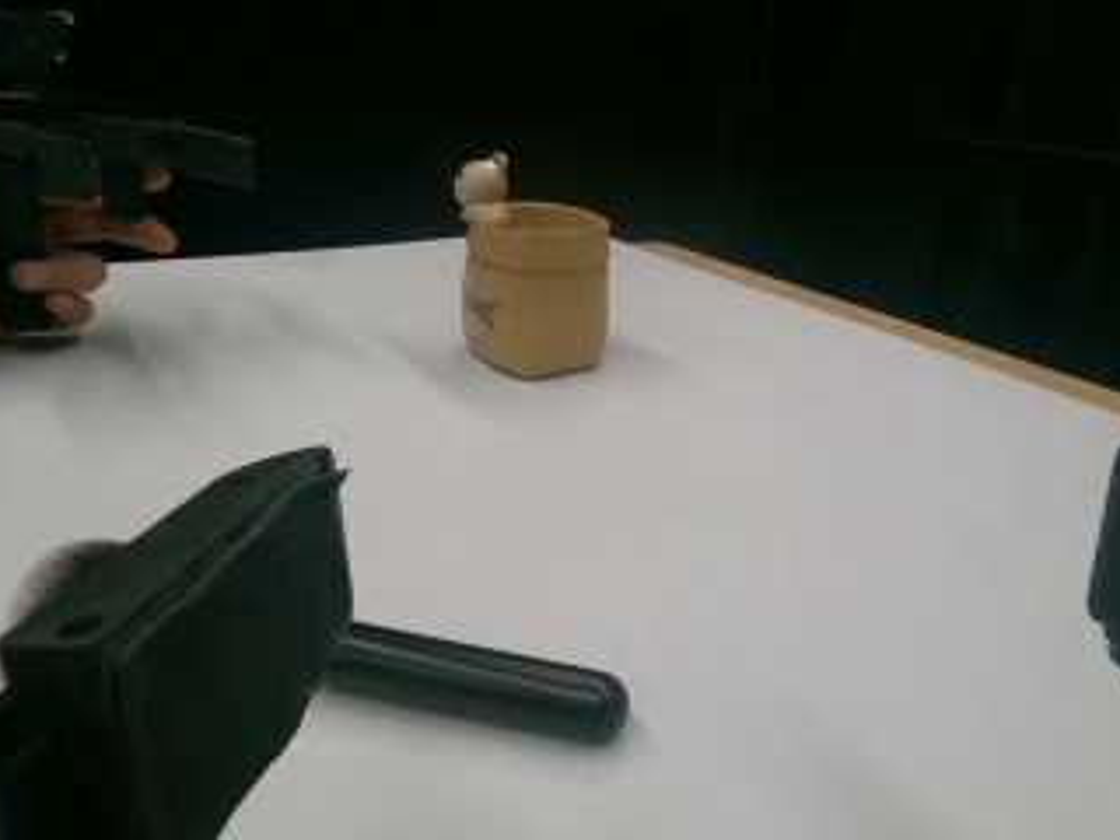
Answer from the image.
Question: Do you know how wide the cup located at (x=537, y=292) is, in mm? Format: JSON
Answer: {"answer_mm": 72}

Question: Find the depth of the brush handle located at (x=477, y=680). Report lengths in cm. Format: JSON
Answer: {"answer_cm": 18.5}

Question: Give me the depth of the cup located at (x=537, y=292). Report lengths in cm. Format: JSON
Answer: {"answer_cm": 37.9}

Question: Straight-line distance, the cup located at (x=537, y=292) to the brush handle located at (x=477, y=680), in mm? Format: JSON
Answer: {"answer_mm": 232}

